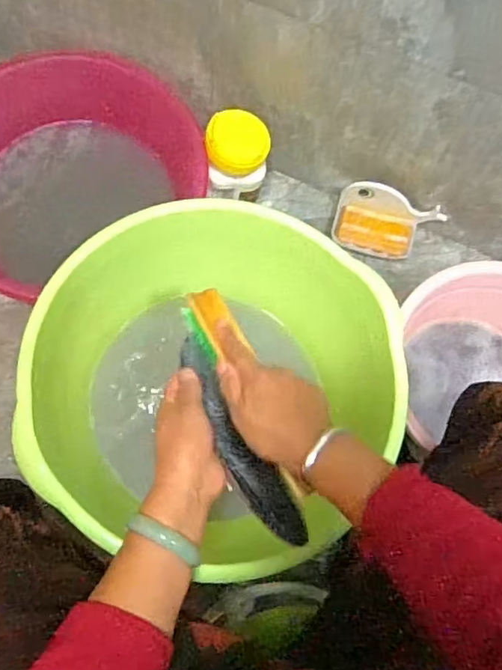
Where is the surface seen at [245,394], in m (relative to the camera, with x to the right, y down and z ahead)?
(-0.008, 0.054, 0.458)

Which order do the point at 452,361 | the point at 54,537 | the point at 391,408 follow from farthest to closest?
the point at 452,361, the point at 391,408, the point at 54,537

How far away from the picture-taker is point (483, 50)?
655 mm

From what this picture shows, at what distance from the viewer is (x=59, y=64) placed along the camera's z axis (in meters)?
0.819

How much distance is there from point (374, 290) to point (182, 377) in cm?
20.7

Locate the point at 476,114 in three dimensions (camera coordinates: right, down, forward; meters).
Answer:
(0.265, -0.255, 0.727)

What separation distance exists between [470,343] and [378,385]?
1.297 ft

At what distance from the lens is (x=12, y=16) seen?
845 mm

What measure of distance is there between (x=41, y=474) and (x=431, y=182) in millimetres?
685

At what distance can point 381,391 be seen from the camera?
54.7 centimetres

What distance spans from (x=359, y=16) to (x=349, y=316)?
342mm

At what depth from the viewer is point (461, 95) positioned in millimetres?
712

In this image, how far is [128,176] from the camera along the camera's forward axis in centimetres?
87.4

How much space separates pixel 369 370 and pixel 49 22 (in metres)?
0.697

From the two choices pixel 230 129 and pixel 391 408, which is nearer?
pixel 391 408

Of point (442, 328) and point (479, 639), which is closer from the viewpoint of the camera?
point (479, 639)

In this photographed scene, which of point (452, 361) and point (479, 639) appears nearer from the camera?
point (479, 639)

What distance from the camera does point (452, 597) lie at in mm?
345

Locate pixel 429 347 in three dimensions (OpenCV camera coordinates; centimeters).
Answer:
(26.6, 3.1, 87.5)

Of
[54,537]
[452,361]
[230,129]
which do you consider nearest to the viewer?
[54,537]

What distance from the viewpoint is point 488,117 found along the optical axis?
72.7 centimetres

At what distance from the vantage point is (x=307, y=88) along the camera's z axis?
777mm

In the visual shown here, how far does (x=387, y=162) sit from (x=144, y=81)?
378 mm
